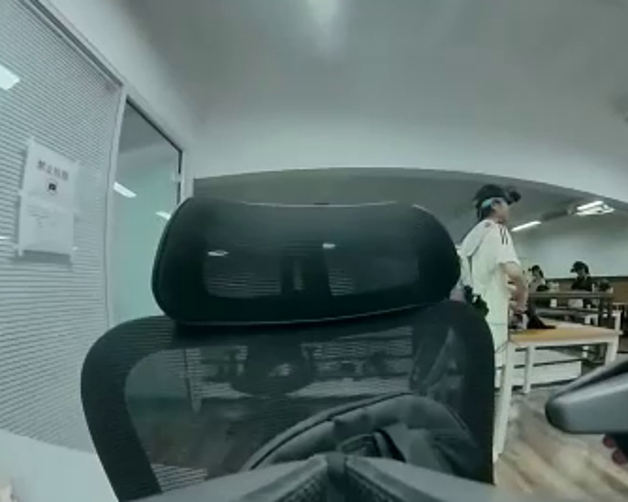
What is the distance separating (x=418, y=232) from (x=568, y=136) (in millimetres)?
3637

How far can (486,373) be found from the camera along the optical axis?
1.153 ft

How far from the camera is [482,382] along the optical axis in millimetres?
346

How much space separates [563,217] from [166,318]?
623.1 cm

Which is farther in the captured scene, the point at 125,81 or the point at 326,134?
the point at 326,134

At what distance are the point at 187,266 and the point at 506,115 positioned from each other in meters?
3.384

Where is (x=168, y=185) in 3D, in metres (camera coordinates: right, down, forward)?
(-1.193, -0.576, 2.264)

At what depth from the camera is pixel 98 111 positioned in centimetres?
138.2

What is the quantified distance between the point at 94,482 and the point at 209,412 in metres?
0.312

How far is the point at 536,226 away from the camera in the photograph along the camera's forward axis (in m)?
4.348

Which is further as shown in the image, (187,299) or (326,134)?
(326,134)

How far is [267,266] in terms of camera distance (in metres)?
0.323

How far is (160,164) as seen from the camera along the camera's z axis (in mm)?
2152

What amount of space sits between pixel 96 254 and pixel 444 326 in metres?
1.666

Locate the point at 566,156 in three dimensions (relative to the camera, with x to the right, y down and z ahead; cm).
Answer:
(267.4, -116.5, 246.9)

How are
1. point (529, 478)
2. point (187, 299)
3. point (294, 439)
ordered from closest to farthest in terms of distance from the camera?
point (294, 439) < point (187, 299) < point (529, 478)

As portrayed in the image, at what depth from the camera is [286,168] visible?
259.8 cm

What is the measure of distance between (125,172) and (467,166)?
2.768m

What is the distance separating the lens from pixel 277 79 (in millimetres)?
2669

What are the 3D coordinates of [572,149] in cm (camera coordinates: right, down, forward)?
(277.5, -127.6, 247.1)

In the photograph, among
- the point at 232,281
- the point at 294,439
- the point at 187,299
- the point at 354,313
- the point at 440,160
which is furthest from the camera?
the point at 440,160

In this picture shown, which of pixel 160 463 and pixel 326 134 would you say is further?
pixel 326 134

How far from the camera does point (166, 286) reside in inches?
9.62
